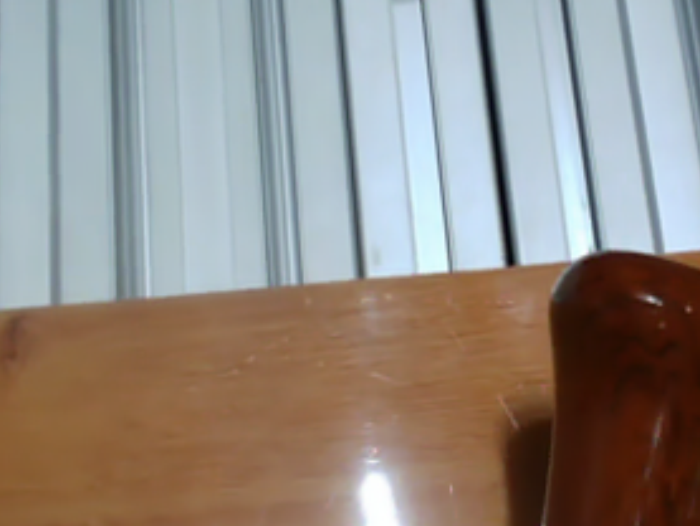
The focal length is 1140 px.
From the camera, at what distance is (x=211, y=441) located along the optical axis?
32.8 centimetres

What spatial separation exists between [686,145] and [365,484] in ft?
0.485

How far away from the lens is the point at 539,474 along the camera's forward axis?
0.323 m

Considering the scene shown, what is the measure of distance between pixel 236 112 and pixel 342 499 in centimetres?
12.7

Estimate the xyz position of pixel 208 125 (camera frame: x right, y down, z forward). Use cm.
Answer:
(-4.4, -4.3, 36.4)

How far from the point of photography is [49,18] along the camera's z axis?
0.377 m

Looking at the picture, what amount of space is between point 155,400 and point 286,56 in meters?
0.118

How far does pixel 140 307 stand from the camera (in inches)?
13.47

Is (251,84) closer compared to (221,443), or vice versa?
(221,443)

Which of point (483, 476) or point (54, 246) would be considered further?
point (54, 246)

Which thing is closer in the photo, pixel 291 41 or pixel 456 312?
pixel 456 312

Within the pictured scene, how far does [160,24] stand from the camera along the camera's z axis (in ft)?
1.234

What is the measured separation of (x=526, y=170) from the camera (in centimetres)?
35.7

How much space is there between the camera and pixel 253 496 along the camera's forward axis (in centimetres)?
32.3

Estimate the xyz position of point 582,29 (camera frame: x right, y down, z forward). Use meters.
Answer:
(0.076, -0.076, 0.373)

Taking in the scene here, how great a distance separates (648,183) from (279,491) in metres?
0.148

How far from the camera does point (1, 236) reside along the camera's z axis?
353 millimetres

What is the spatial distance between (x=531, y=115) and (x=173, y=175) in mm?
114

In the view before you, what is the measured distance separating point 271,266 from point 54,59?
0.098 metres

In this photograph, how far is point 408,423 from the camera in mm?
329

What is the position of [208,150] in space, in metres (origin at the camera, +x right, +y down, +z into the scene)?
(-0.044, -0.035, 0.361)
